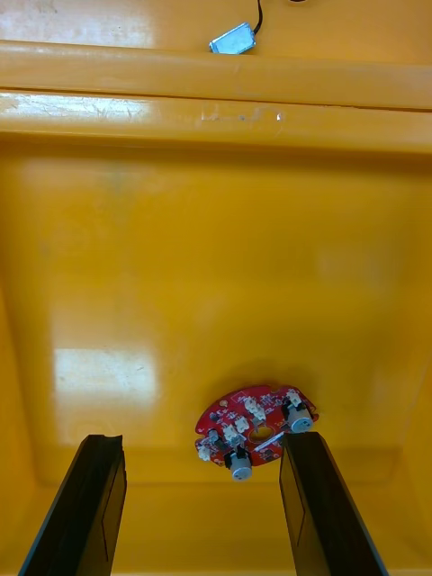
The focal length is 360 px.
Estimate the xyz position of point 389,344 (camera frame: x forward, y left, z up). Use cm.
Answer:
(25.2, -13.0, -4.7)

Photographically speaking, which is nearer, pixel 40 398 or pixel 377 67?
pixel 377 67

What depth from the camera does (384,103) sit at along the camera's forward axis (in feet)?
0.440

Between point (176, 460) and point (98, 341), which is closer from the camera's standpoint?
point (98, 341)

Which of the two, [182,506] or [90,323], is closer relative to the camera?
[90,323]

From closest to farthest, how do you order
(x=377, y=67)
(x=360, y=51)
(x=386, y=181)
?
(x=377, y=67)
(x=360, y=51)
(x=386, y=181)

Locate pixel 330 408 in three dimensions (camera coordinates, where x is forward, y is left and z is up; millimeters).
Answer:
(271, -95, -99)

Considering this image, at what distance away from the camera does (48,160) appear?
0.199 meters

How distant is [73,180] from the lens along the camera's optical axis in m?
0.204

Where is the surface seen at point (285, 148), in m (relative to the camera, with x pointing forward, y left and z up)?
(0.147, -0.033, 0.055)

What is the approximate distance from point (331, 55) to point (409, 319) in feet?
0.575

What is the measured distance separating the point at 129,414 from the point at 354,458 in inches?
7.44

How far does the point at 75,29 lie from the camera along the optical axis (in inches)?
6.97

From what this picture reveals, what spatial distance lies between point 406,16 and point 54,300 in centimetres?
25.6

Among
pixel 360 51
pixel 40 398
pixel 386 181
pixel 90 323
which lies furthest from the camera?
pixel 40 398

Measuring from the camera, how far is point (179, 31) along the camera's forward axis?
17.9cm

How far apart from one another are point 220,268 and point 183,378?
3.45 inches

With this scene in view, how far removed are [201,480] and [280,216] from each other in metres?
0.225

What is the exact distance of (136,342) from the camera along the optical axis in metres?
0.244

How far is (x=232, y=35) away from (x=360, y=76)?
0.075 m

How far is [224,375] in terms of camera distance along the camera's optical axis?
25.6cm

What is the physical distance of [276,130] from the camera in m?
0.137

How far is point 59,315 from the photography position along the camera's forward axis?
0.234 metres
